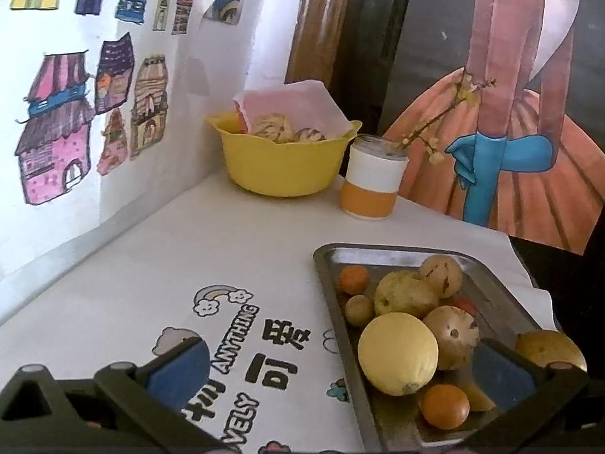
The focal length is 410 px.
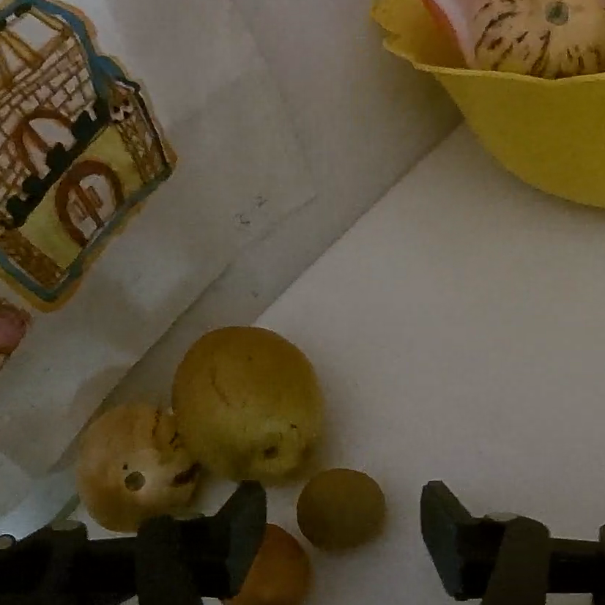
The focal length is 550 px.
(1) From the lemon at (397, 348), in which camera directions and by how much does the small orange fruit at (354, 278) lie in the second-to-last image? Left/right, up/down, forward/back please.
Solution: Left: 1.0 inches, up: 1.4 inches and forward: 4.7 inches.
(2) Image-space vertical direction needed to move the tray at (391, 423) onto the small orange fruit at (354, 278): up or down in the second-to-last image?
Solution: Up.
